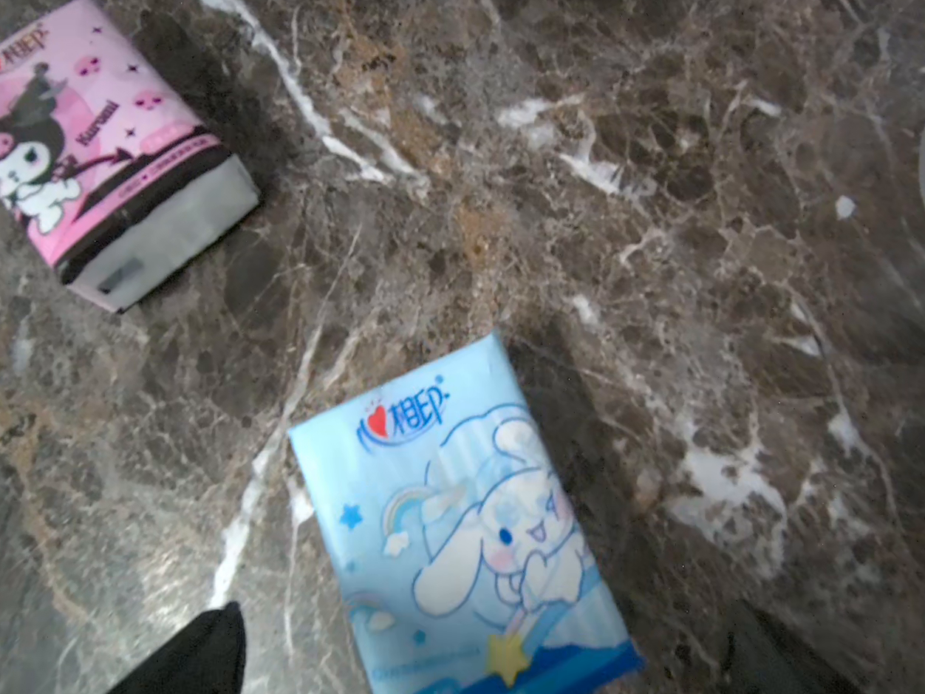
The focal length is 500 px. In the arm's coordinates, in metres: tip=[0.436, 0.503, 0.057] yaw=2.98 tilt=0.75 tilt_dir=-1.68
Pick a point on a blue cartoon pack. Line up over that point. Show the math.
Blue cartoon pack: at (466, 550)
Going straight down, the gripper lands at: (481, 621)
Error right in the image ≈ -0.003 m
Error up in the image ≈ 0.013 m
Image right, in the arm's axes = (cos(yaw), sin(yaw)) = (cos(2.98), sin(2.98)) = (-0.987, 0.161)
Image up, in the arm's axes = (-sin(yaw), cos(yaw)) = (-0.161, -0.987)
Move = error right · image right + error up · image up = -0.003 · (-0.987, 0.161) + 0.013 · (-0.161, -0.987) = (0.001, -0.013) m
Target = tip + move = (0.436, 0.503) + (0.001, -0.013) = (0.437, 0.490) m
Distance to move = √(0.001² + (-0.013)²) = 0.013 m
Lined up to begin with (within 0.02 m)? 0.013 < 0.02, so yes
